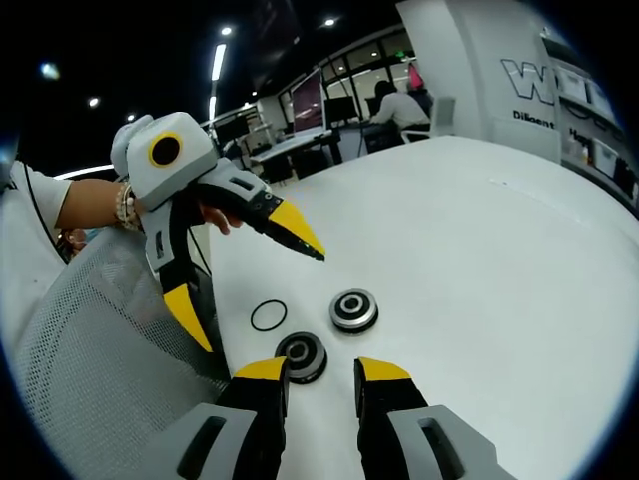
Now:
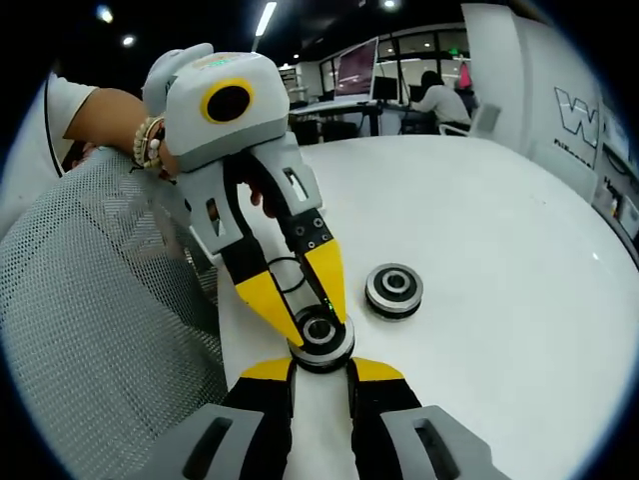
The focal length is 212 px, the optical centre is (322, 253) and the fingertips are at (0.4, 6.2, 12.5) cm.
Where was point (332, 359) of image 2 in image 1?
[309, 372]
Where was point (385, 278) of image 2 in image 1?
[343, 303]
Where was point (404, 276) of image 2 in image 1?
[358, 298]
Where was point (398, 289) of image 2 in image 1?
[355, 309]
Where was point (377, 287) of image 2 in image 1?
[338, 311]
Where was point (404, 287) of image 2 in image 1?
[359, 306]
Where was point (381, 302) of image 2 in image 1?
[343, 322]
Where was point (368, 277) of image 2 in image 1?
[331, 304]
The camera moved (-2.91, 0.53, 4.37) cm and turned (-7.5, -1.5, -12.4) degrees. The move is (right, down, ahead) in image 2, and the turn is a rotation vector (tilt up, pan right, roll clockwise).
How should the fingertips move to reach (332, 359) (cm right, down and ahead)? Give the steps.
Same point in image 1: (309, 372)
Lens distortion: too large to triangulate
Estimated depth ≈ 11.0 cm
Right of the camera ≈ 0.6 cm
Down from the camera ≈ 6.0 cm
Offset = (right, down, depth) - fingertips = (0.6, 6.0, 11.0) - (0.4, 6.2, 12.5) = (0.2, -0.2, -1.5) cm
Between the fingers? yes
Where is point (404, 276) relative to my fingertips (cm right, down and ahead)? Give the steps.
Same point in image 1: (358, 298)
Lens distortion: too large to triangulate
Estimated depth ≈ 14.3 cm
Right of the camera ≈ 5.9 cm
Down from the camera ≈ 1.6 cm
Offset = (right, down, depth) - fingertips = (5.9, 1.6, 14.3) - (0.4, 6.2, 12.5) = (5.5, -4.6, 1.8) cm
Between the fingers? no
